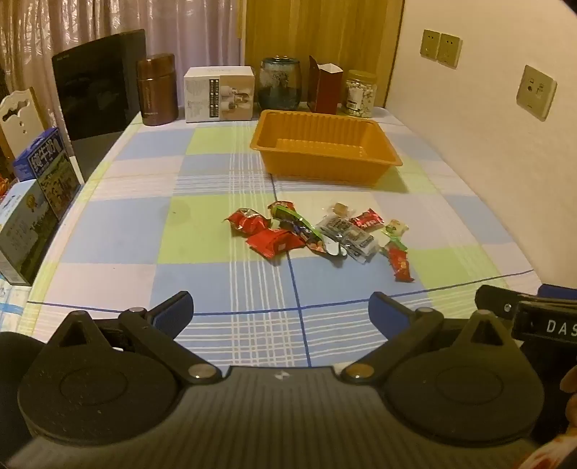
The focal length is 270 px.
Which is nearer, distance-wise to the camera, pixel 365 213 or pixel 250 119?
pixel 365 213

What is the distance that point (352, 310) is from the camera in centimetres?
30.6

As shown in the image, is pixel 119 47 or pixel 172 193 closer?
pixel 172 193

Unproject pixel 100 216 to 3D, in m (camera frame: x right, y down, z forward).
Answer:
(-0.314, -0.020, 0.391)

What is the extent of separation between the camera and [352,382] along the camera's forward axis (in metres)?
0.056

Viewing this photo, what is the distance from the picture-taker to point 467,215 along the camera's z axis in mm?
457

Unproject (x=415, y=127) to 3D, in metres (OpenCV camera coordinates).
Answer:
(0.424, -0.320, 0.738)

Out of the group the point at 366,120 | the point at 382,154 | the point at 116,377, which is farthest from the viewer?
the point at 366,120

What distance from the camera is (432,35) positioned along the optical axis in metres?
0.535

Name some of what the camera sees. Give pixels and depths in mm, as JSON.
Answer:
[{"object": "empty orange tray", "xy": [326, 159], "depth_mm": 455}, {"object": "tabletop", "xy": [119, 231], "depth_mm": 370}, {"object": "snacks", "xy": [321, 235], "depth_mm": 357}]

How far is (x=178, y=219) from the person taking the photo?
402 millimetres

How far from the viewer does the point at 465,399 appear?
0.040m

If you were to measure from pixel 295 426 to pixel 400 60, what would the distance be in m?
1.008

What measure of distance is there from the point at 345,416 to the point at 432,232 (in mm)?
445

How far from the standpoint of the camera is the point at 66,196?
78.3 centimetres

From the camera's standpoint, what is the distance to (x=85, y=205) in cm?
40.7

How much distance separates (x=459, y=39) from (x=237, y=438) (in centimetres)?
80.8

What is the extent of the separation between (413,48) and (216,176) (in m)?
0.741
